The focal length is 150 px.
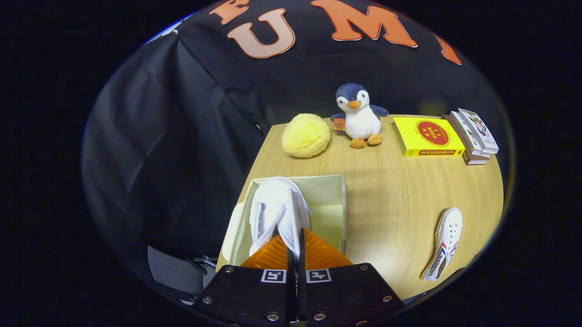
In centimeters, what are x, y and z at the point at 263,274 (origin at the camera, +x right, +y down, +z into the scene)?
(-1.8, 6.8, 6.3)

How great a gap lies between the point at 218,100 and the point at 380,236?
40.71 inches

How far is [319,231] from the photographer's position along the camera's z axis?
0.324 meters

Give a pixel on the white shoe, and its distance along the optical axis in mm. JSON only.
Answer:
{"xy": [277, 214], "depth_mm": 140}

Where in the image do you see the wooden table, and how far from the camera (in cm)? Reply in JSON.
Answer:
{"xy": [400, 190], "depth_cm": 32.2}

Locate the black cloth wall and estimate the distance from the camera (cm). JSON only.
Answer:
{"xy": [173, 136], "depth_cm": 58.2}

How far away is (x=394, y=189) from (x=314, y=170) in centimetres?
24.8

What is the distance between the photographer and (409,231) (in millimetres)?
249

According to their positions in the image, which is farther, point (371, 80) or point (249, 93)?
point (249, 93)

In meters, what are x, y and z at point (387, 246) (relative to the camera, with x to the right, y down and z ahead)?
(0.211, 0.205, 0.251)

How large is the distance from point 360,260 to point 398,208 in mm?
170

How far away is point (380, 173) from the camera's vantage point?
37.5cm

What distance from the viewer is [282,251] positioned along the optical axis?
100mm

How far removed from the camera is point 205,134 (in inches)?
30.19

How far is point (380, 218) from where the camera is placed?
0.303 metres

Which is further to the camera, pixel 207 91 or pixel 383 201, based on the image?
pixel 207 91

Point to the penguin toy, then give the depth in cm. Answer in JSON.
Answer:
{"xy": [359, 116], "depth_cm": 38.7}

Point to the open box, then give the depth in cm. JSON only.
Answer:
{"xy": [334, 199], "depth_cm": 32.7}

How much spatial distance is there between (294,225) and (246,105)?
3.011ft

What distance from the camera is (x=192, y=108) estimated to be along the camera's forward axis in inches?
25.07

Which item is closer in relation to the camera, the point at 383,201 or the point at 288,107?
the point at 383,201

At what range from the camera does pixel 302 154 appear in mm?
463
